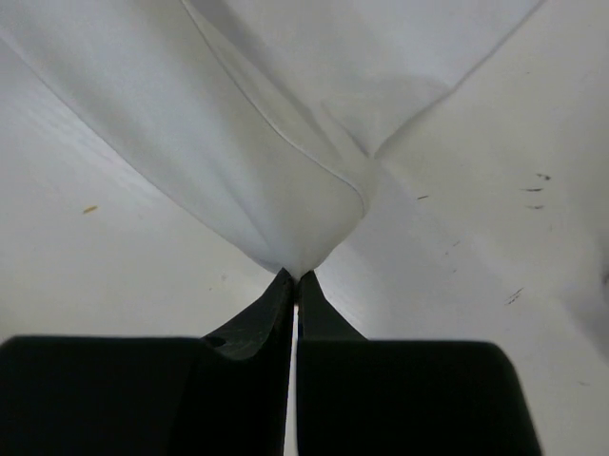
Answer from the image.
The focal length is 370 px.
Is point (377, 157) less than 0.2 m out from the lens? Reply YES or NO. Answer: NO
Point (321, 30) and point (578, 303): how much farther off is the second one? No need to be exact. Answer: 0.07 m
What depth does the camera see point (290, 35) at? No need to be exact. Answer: 0.23 m
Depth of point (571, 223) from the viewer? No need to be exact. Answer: 0.28 m
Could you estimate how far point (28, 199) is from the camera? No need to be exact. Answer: 0.26 m
